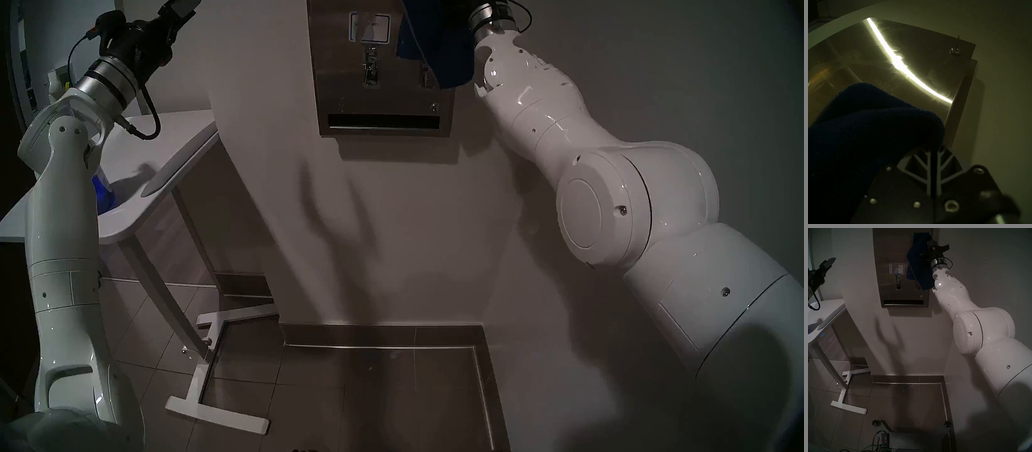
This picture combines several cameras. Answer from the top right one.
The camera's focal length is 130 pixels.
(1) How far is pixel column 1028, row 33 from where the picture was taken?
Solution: 17.2 inches
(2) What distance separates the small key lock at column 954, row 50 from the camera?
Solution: 9.2 inches
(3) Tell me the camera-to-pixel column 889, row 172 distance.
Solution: 2.9 inches
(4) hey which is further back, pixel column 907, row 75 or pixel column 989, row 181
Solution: Pixel column 907, row 75
